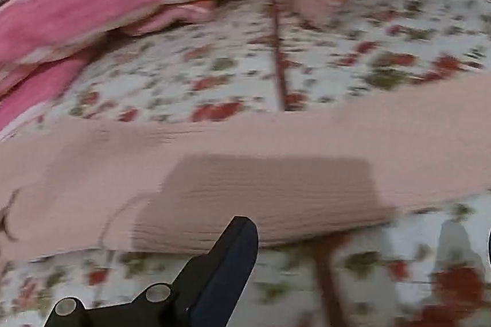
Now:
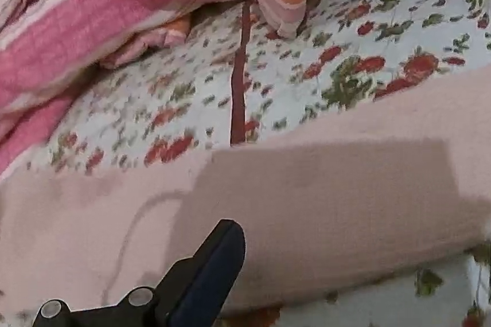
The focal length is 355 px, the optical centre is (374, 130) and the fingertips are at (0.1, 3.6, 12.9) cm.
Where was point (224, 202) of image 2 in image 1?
[286, 160]
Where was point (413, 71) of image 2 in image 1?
[440, 69]
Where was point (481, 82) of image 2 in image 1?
out of view
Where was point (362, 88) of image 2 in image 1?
[397, 77]
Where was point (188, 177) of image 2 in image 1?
[246, 135]
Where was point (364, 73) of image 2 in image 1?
[397, 66]
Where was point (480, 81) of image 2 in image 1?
out of view
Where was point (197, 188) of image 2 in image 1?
[258, 145]
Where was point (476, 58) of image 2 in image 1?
[490, 64]
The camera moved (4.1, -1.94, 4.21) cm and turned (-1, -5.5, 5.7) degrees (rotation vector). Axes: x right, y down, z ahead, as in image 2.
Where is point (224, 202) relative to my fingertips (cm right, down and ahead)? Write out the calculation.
Match in image 1: (286, 160)
Lens distortion: too large to triangulate
Depth by eye ≈ 15.1 cm
Right of the camera ≈ -6.9 cm
Down from the camera ≈ 3.3 cm
From the fingertips = (right, down, depth) - fingertips = (-6.9, 3.3, 15.1) - (0.1, 3.6, 12.9) = (-7.0, -0.3, 2.2) cm
Would closing now pinch that exact spot? no
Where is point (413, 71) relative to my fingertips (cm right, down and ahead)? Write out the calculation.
Match in image 1: (440, 69)
Lens distortion: small
With the camera's turn undone = (440, 69) rotated by (1, 5.5, -5.7) degrees = (469, 53)
Disparity in x = 469 - 413 = 56 px
Pixels from centre = 469 - 374 = 95 px
Depth = (focal length · move right - pixels from centre · move ahead) / disparity = (355 · 4.1 - 95 · 4.21) / 56 = (1455.5 - 399.95) / 56 = 1055.55 / 56 = 18.8 cm
Right of the camera = (x - centre x) · depth / focal length = (413 - 374) · 18.8 / 355 = 2.1 cm
Down from the camera = (y - centre y) · depth / focal length = (71 - 130) · 18.8 / 355 = -3.1 cm
From the fingertips = (right, down, depth) - fingertips = (2.1, -3.1, 18.8) - (0.1, 3.6, 12.9) = (2.0, -6.7, 5.9) cm
Would closing now pinch that exact spot? no
